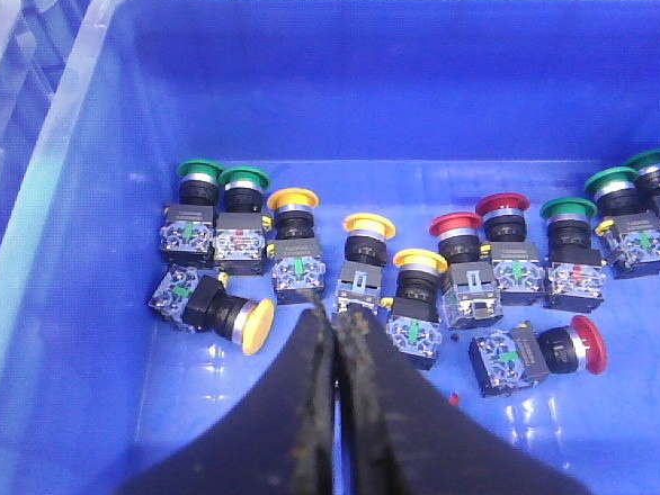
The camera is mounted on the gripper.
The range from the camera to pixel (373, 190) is 43.9cm.
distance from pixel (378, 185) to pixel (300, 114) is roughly 8.7cm
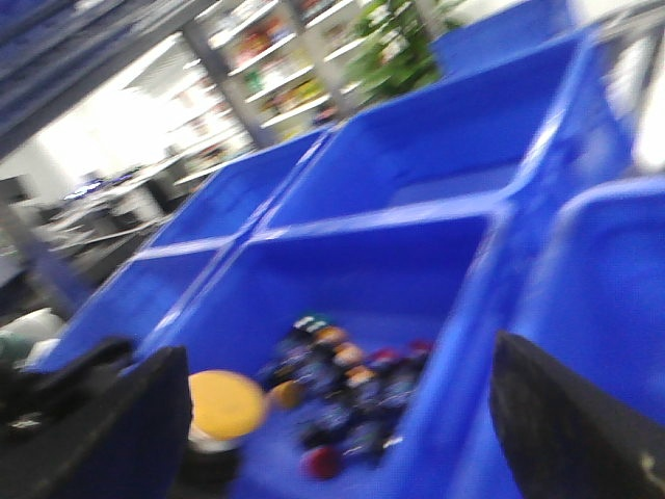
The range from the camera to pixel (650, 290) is 40.3cm.
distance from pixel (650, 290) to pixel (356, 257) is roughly 29.6cm
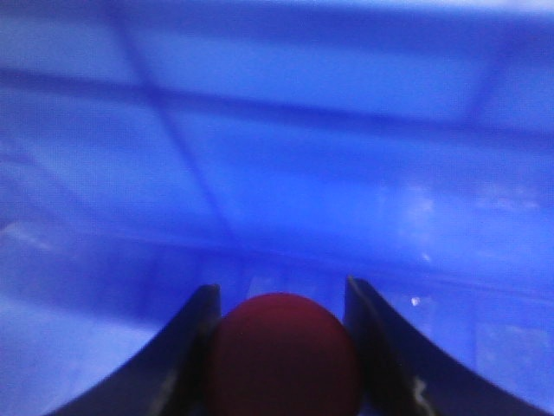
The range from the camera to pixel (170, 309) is 20.9cm.
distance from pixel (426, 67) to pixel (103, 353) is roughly 19.1cm
